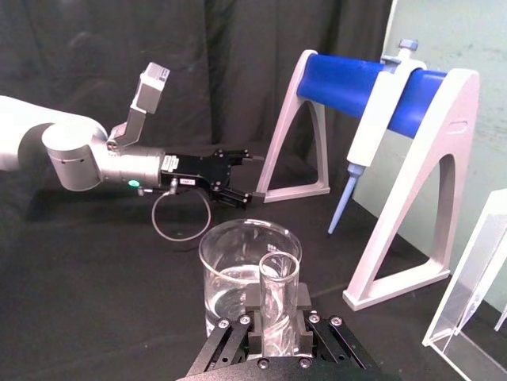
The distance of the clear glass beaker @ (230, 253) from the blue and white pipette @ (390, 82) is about 0.248 metres.
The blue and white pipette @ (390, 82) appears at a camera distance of 0.330 metres.
